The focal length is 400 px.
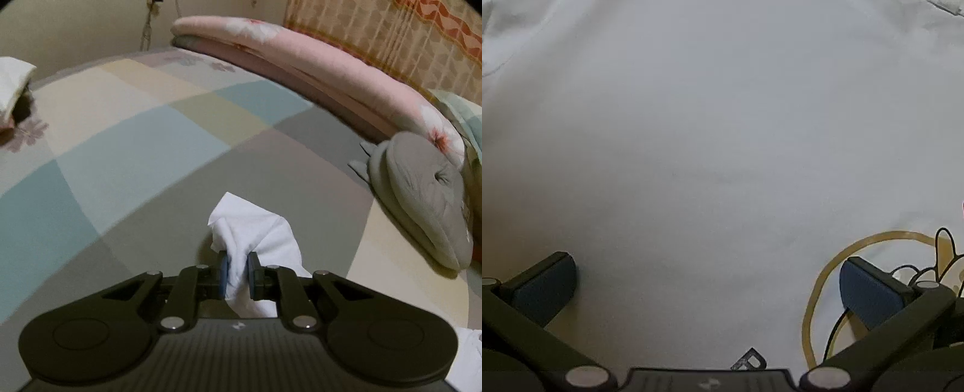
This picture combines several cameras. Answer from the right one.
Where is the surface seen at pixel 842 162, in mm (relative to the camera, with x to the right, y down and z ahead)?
(49, -13, 164)

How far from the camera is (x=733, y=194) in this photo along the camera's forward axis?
0.516 feet

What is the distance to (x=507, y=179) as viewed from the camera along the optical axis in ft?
0.51

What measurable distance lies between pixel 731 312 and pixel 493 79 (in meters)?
0.16

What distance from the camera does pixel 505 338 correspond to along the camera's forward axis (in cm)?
6.7

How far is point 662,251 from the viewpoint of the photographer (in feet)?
0.48

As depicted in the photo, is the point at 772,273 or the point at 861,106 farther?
the point at 861,106

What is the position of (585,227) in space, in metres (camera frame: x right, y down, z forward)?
(-0.052, 0.012, 0.150)

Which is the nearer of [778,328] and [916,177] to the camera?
[778,328]

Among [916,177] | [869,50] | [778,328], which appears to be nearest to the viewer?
[778,328]

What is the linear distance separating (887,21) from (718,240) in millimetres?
150

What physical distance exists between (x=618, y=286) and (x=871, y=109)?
5.15 inches

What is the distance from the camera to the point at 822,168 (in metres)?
0.16

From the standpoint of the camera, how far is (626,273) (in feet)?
0.47

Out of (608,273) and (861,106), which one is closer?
(608,273)

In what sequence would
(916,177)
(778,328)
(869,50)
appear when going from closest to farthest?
(778,328) < (916,177) < (869,50)

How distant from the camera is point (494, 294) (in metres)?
0.09

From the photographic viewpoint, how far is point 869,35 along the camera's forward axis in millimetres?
192

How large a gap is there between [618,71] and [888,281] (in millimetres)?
142

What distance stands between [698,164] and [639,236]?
0.04 metres

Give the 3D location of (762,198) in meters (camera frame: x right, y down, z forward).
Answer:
(0.015, 0.001, 0.157)

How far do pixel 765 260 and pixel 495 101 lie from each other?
142 millimetres

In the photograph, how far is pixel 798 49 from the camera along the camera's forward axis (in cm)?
18.5
